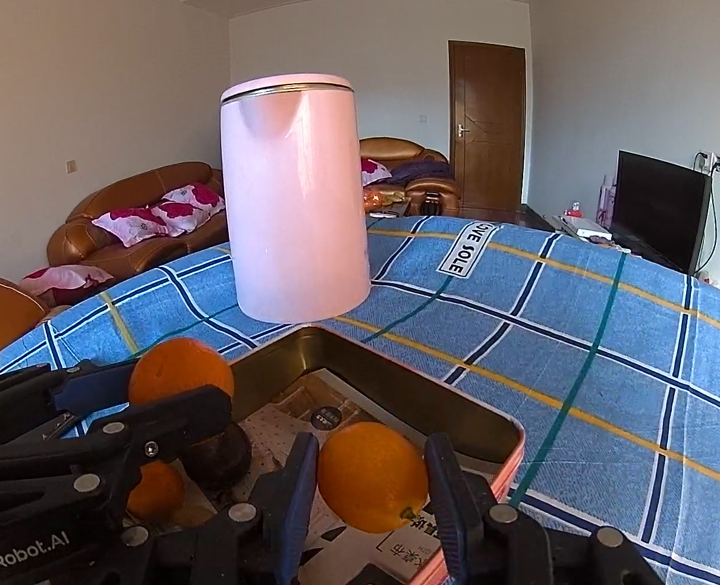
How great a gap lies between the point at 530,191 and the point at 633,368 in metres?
4.277

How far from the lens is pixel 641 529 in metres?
0.114

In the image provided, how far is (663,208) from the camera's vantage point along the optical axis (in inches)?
46.95

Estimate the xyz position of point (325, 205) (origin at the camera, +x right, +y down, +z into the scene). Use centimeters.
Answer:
(-2.9, -7.3, 30.0)

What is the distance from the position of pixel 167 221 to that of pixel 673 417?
2611mm

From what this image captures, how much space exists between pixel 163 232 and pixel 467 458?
7.846 ft

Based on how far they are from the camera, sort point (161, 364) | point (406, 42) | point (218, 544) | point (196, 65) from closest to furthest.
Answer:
point (218, 544), point (161, 364), point (196, 65), point (406, 42)

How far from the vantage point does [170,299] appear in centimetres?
34.9

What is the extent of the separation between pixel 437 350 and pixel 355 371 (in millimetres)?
81

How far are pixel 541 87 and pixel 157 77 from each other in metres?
3.884

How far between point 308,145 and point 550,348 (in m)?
0.249

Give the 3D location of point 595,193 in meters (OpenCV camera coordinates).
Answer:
(1.719, -0.806, 2.243)

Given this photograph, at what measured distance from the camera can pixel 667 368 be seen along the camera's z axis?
0.213 metres

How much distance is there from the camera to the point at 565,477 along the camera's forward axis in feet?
0.508

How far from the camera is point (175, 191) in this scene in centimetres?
262.7

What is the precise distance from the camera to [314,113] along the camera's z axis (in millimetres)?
263

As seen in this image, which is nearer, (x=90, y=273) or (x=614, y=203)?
(x=90, y=273)

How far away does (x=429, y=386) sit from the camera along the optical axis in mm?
174

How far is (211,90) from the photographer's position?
3.539m

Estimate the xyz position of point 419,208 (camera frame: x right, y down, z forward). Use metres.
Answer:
(0.510, -0.737, 3.115)

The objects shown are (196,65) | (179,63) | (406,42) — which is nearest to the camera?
(179,63)

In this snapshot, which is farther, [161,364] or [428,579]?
[161,364]

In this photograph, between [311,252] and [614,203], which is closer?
[311,252]
